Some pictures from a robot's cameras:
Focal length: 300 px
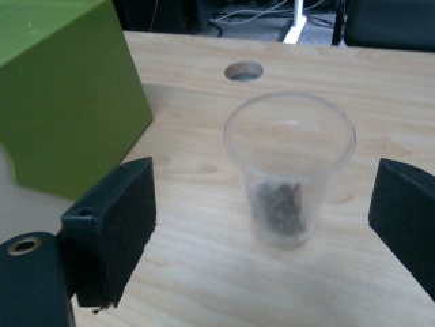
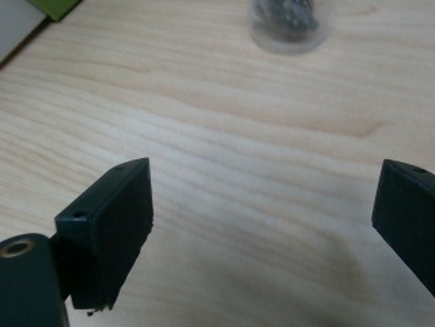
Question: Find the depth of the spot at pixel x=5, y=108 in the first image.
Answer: The spot at pixel x=5, y=108 in the first image appears at a camera distance of 18.0 cm.

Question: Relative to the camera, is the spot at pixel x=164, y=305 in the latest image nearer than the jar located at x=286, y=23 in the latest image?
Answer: yes

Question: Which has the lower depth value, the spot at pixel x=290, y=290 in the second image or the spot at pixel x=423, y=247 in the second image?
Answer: The nearer to the camera, of the spot at pixel x=290, y=290 in the second image and the spot at pixel x=423, y=247 in the second image, is the spot at pixel x=423, y=247 in the second image.

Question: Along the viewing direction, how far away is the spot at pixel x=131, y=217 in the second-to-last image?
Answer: The z-distance from the camera to the spot at pixel x=131, y=217 in the second-to-last image is 8.0 cm.

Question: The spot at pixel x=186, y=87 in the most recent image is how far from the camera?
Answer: In camera coordinates, the spot at pixel x=186, y=87 in the most recent image has a depth of 16.8 cm.

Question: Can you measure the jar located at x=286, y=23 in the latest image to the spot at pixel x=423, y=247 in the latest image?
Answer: The estimated distance from the spot at pixel x=423, y=247 in the latest image to the jar located at x=286, y=23 in the latest image is 14.0 cm.

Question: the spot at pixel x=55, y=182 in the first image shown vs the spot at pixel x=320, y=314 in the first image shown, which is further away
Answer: Comparing how far the spot at pixel x=55, y=182 in the first image shown and the spot at pixel x=320, y=314 in the first image shown are from the camera, the farther is the spot at pixel x=55, y=182 in the first image shown.

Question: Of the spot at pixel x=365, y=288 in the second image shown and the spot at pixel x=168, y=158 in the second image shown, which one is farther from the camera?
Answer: Comparing the spot at pixel x=168, y=158 in the second image shown with the spot at pixel x=365, y=288 in the second image shown, the object at greater depth is the spot at pixel x=168, y=158 in the second image shown.

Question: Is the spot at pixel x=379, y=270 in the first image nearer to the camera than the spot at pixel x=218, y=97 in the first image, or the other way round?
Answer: Comparing the spot at pixel x=218, y=97 in the first image with the spot at pixel x=379, y=270 in the first image, the nearer to the camera is the spot at pixel x=379, y=270 in the first image.

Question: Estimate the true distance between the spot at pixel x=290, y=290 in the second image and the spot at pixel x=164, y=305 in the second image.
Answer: The estimated distance from the spot at pixel x=164, y=305 in the second image to the spot at pixel x=290, y=290 in the second image is 4.7 cm.

